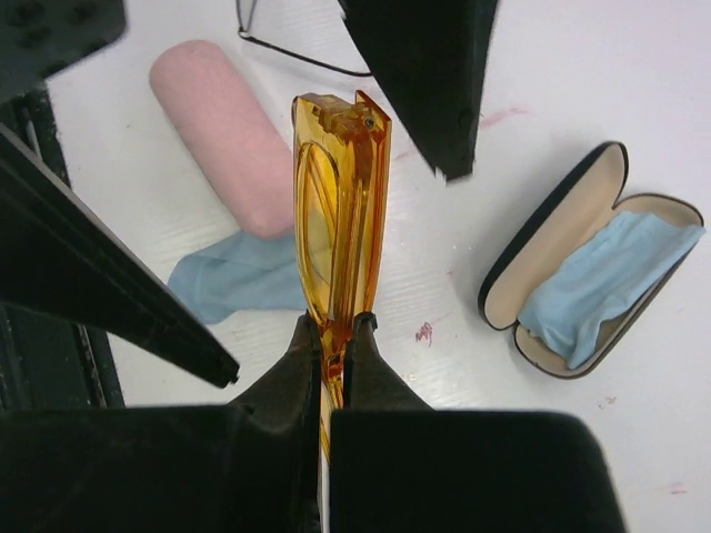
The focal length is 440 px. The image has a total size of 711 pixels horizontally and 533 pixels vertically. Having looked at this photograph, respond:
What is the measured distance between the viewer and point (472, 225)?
0.34 metres

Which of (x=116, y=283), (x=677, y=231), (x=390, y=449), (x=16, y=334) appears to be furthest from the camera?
(x=16, y=334)

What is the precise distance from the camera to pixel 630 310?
291mm

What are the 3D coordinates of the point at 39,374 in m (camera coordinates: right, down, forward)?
(-0.241, 0.080, 0.325)

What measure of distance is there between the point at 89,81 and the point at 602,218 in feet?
1.36

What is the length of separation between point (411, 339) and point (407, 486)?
30.8 centimetres

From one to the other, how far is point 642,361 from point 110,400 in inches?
16.10

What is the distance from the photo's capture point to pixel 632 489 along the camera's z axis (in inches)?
12.93

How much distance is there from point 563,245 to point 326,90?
0.721ft

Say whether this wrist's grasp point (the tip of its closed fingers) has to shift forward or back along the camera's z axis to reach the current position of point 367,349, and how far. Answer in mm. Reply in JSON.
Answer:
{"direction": "back", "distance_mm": 38}

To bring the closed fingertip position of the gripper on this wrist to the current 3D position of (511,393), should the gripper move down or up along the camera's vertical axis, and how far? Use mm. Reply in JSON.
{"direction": "down", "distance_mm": 76}

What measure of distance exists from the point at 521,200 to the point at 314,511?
0.32 m

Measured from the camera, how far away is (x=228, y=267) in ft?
1.08

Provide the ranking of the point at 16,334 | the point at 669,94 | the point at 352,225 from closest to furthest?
1. the point at 352,225
2. the point at 16,334
3. the point at 669,94

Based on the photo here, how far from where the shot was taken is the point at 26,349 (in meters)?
0.33

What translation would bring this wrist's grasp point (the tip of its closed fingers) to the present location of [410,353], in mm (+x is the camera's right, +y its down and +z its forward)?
(46, 45, 183)

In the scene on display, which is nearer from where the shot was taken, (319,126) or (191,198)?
(319,126)

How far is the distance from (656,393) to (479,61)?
0.34 m

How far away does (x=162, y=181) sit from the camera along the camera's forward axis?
1.106ft

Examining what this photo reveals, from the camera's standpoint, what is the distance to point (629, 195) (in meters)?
0.33

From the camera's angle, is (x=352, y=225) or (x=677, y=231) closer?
(x=352, y=225)

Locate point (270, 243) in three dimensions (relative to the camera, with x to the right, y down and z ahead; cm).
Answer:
(-6.7, -1.9, 33.3)

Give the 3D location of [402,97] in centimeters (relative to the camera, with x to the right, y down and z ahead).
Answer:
(1.3, -5.1, 12.9)

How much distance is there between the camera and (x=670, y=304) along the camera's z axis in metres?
0.34

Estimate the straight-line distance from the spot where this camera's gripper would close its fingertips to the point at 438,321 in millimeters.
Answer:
198

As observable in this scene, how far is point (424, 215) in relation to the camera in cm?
34.0

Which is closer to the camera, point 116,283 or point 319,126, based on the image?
point 116,283
